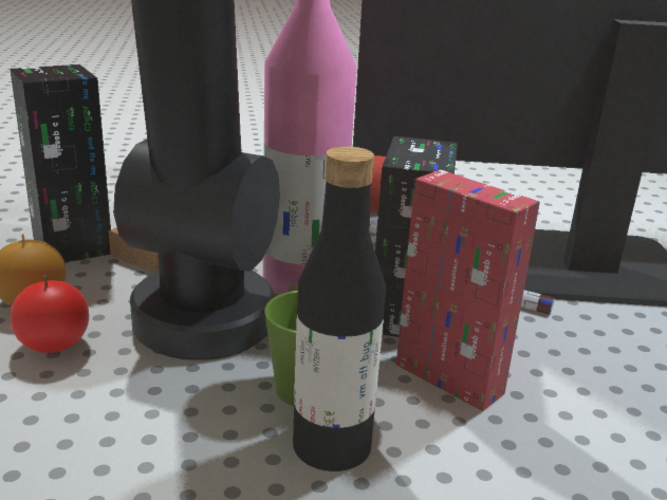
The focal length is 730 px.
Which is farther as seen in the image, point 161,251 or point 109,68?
point 109,68

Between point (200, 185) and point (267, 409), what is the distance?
0.19 m

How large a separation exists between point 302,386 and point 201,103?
0.23 m

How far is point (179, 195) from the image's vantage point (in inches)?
23.79

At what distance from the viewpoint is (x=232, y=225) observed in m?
0.59

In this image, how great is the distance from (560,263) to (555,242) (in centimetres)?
6.0

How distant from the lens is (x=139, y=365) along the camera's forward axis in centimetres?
64.0

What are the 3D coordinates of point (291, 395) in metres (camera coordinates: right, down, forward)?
(-0.034, 0.118, 0.594)

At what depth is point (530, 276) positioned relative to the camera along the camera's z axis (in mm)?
811

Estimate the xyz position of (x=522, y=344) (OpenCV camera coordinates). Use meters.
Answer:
(0.181, 0.090, 0.703)

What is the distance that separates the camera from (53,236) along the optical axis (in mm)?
786

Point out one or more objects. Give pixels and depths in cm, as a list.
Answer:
- box (63,158): 75.9 cm
- bottle (339,323): 47.9 cm

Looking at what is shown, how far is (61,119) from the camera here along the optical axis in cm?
74.3

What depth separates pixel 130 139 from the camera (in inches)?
47.92

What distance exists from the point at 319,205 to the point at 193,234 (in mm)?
153

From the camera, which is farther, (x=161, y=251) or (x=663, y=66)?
(x=663, y=66)

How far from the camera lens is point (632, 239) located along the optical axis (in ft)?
3.01

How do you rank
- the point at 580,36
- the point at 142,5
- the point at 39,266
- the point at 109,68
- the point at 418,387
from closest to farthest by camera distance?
the point at 142,5, the point at 418,387, the point at 39,266, the point at 580,36, the point at 109,68
